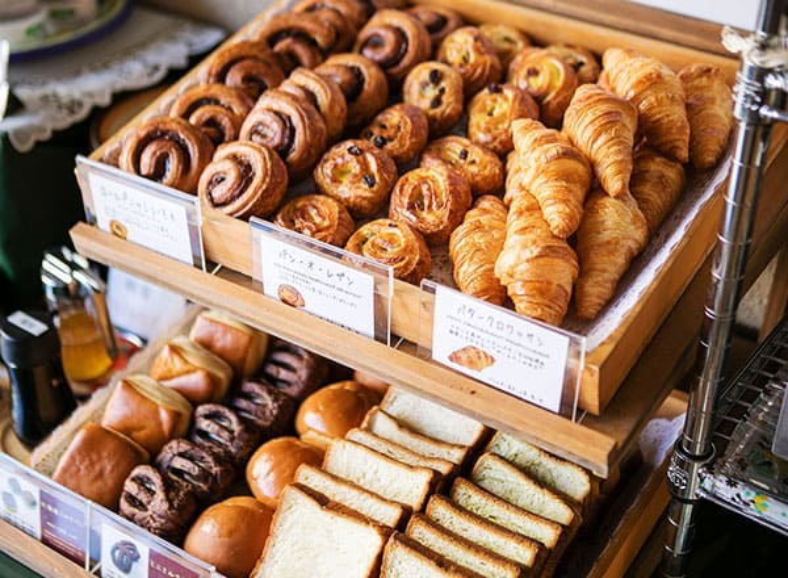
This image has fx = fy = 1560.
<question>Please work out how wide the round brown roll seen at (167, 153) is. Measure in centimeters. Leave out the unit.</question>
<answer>8</answer>
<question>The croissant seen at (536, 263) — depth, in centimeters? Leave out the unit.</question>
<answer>120</answer>
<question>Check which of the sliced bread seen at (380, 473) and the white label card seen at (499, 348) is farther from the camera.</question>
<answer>sliced bread</answer>
